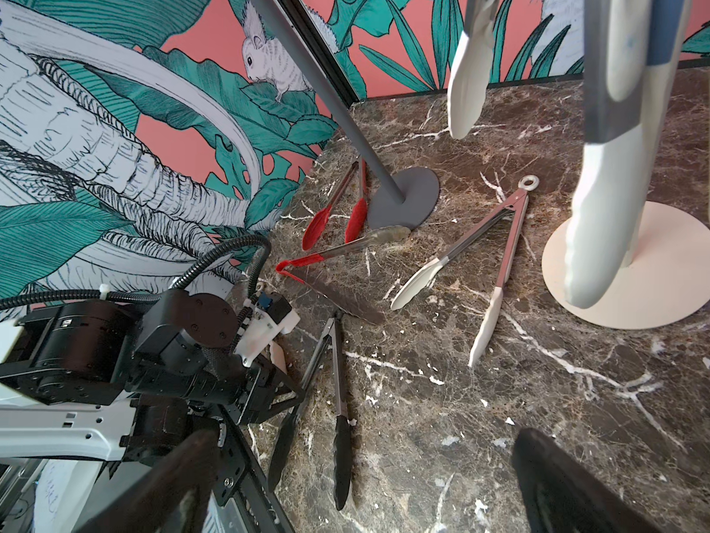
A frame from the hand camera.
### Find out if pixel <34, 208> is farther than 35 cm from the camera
Yes.

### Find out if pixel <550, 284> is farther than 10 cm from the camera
Yes.

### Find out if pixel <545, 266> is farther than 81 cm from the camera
No.

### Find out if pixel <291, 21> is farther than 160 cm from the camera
No.

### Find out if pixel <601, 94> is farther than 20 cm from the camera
No.

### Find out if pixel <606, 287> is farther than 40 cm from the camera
No.

